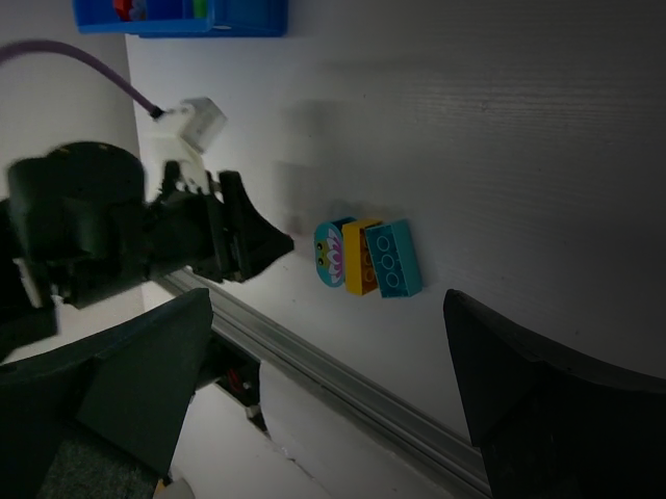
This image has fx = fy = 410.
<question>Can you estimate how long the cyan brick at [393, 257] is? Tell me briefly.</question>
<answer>About 64 millimetres, I think.</answer>
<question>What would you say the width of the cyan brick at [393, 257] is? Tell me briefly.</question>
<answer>Probably around 38 millimetres.</answer>
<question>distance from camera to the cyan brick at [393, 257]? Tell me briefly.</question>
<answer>It's 342 millimetres away.</answer>
